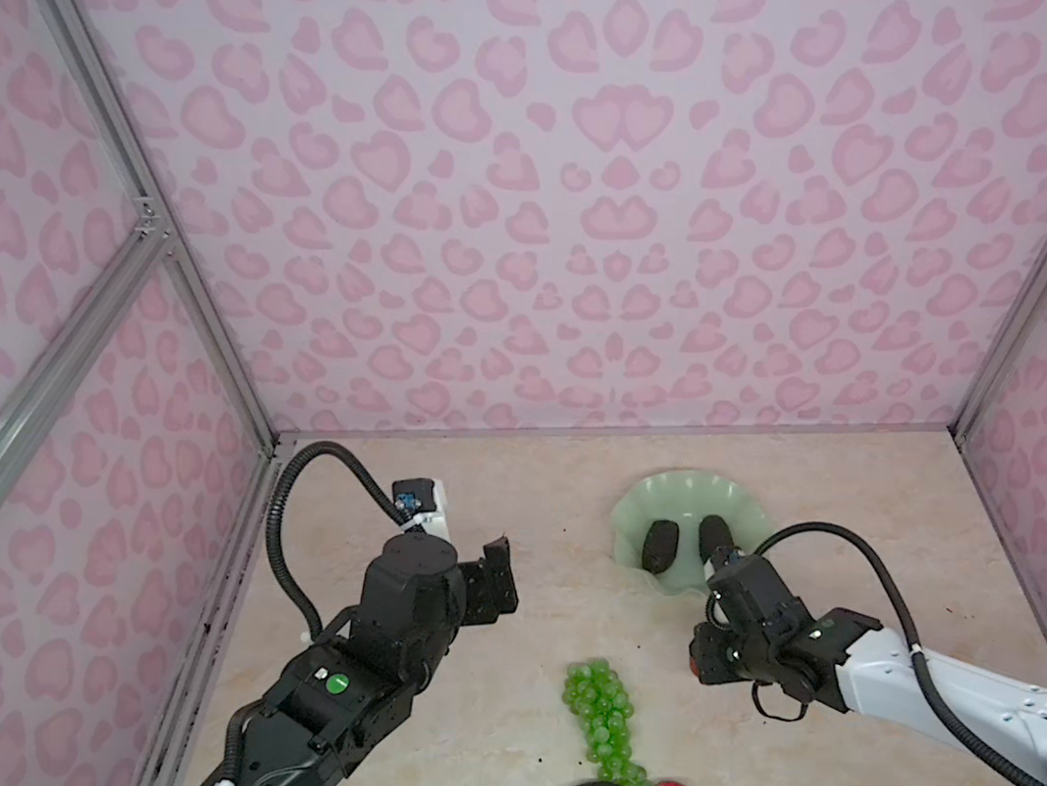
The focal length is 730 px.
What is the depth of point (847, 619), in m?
0.647
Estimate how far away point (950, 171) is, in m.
0.934
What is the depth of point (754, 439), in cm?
123.2
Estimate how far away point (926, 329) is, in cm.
111.6
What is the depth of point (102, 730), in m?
0.867
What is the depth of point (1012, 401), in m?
1.154
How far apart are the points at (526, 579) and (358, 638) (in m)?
0.503
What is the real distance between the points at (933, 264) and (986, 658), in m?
0.548
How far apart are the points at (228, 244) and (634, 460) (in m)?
0.670
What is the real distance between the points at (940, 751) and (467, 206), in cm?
91.5
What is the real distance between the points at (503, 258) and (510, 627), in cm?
51.5
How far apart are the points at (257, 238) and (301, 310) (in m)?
0.120
